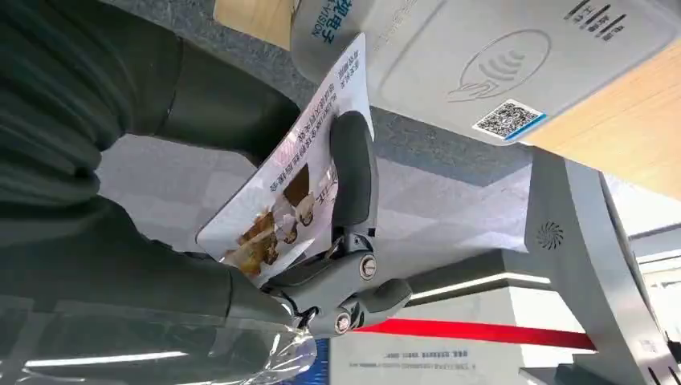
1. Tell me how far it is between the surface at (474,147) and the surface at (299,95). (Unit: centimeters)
78.3 centimeters
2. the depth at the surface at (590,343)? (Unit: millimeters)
976 millimeters
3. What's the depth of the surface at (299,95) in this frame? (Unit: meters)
1.298 meters
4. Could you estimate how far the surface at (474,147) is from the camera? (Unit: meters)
1.509 meters
